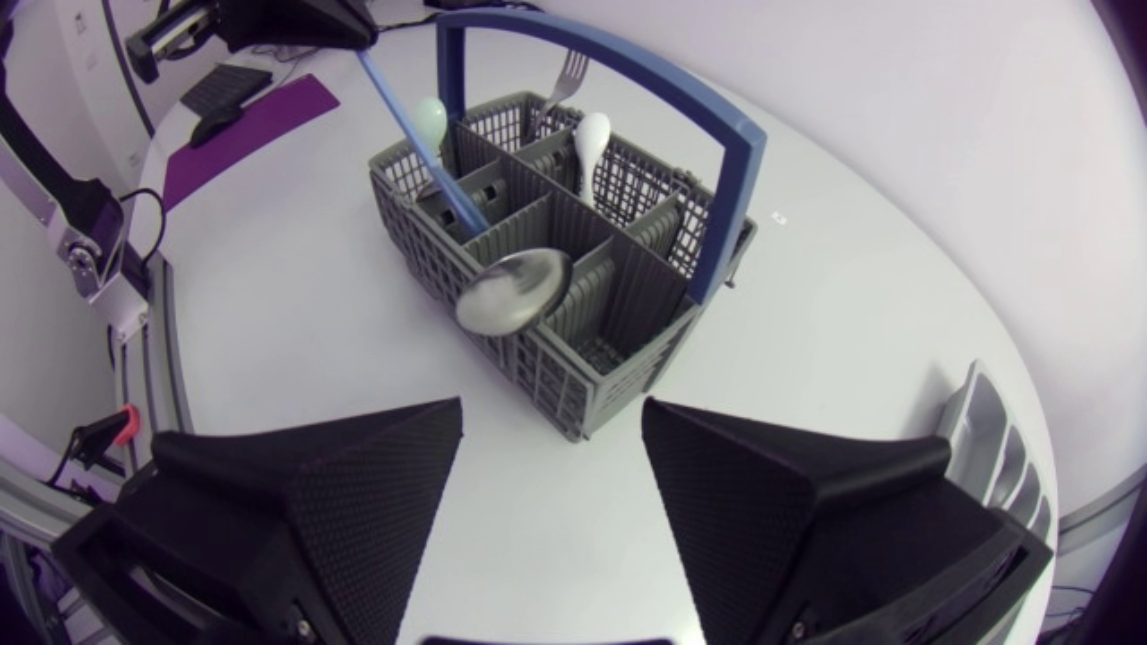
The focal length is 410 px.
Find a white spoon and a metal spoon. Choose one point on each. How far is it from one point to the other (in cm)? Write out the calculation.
White spoon: at (592, 133), depth ≈ 27.3 cm
Metal spoon: at (515, 292), depth ≈ 13.7 cm
Gap across the image ≈ 12.3 cm
Depth gap = 27.3 − 13.7 = 13.6 cm
Distance = √(gap across the image² + depth gap²) = √(12.3² + 13.6²) = 18.3 cm
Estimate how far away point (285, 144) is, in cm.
47.2
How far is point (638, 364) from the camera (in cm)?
18.4
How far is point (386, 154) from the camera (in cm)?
25.4
